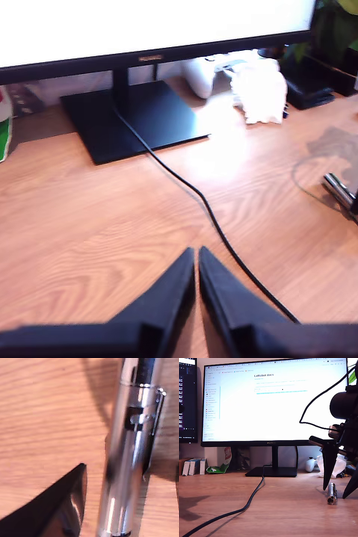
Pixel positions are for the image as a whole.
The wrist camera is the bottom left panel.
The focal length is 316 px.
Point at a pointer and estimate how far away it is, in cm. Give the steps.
Location: (132, 440)
Edge pixels: (106, 440), (153, 448)
Apparent span = √((153 - 106)² + (448 - 440)²) = 48 px
Actual span ≈ 2.0 cm
Distance from the camera = focal length × actual span / apparent span = 316 × 2.0 / 48 = 13.2 cm
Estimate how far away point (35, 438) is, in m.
0.162
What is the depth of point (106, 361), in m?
0.134
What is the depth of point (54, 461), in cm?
16.1
